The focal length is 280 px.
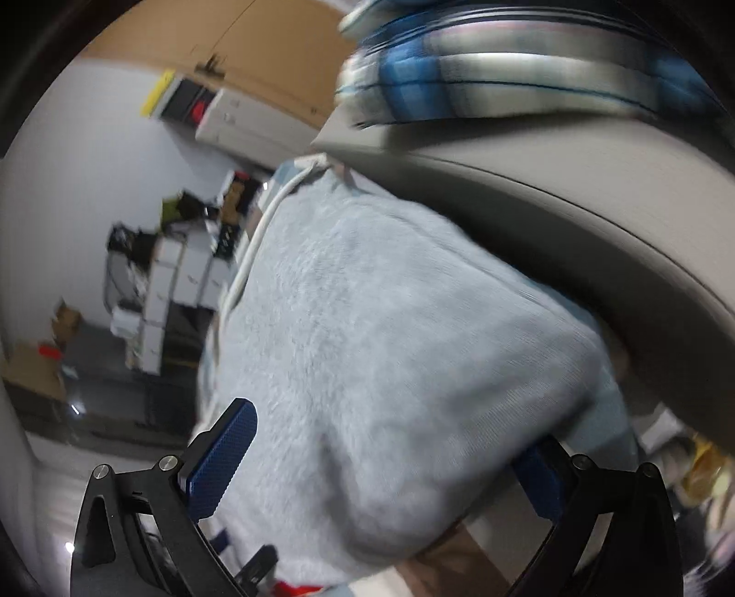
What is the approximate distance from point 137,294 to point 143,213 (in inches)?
19.54

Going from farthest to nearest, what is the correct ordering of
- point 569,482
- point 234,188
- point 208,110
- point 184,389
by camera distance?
point 184,389 → point 234,188 → point 208,110 → point 569,482

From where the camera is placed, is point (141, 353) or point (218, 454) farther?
point (141, 353)

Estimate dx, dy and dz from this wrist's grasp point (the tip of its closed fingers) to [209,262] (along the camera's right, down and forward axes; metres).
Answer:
(-0.871, -0.326, 1.147)

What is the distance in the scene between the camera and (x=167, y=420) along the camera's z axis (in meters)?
1.619

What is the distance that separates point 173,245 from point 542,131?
62.23 inches

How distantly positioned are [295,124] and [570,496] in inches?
58.47

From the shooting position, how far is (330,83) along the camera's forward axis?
129.2cm

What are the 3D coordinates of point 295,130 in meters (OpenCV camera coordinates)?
(-0.389, -0.901, 1.101)

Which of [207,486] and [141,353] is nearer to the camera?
[207,486]

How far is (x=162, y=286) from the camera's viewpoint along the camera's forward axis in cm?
118.9

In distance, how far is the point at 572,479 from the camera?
5.6cm

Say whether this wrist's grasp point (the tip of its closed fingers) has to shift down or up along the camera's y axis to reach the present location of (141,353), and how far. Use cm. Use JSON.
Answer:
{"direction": "down", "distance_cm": 18.0}

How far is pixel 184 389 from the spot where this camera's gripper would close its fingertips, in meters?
2.000

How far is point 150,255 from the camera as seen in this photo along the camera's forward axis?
1118 millimetres

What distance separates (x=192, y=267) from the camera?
1.239 metres

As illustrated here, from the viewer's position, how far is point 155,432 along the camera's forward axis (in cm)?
162.5

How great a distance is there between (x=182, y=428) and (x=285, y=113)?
2265 mm

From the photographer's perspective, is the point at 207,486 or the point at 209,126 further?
the point at 209,126

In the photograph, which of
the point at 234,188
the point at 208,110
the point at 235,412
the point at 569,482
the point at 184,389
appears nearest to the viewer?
the point at 569,482

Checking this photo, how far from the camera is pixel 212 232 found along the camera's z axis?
1.183m

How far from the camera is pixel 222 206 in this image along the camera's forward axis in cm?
112.7

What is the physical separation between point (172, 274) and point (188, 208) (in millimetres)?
360

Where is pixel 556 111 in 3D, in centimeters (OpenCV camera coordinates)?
(6.8, -7.8, 6.9)

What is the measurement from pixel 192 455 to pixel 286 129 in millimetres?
1430

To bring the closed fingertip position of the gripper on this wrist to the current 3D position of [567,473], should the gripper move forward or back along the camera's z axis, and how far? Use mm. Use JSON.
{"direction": "back", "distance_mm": 70}

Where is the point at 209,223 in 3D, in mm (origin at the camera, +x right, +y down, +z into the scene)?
(-854, -483, 1209)
